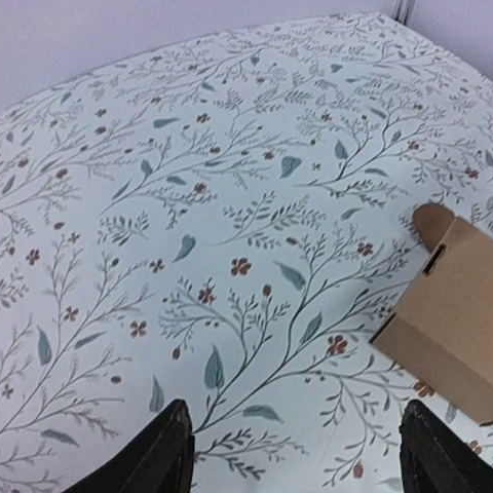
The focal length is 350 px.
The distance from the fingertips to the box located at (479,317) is 15 centimeters.
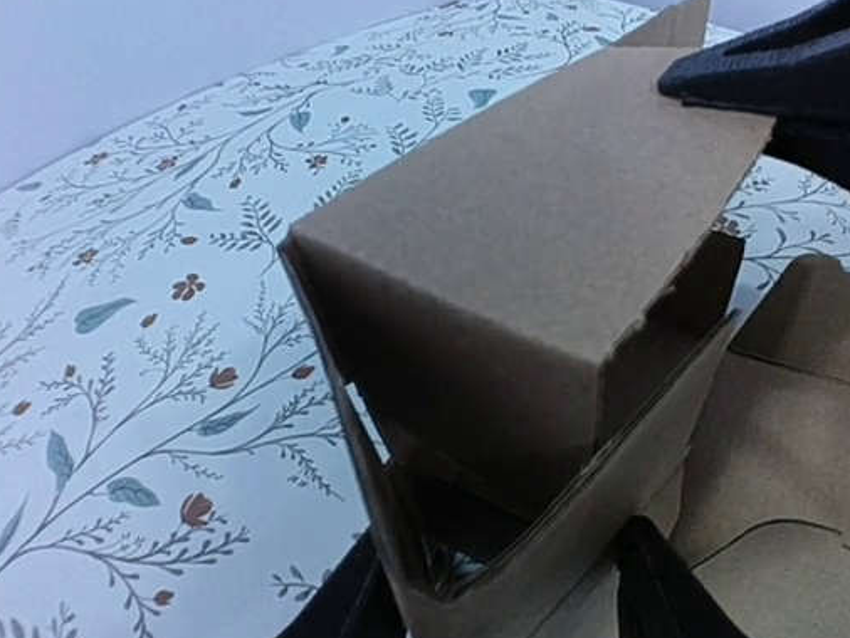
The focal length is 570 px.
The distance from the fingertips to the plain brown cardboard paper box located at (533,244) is 6 centimeters.
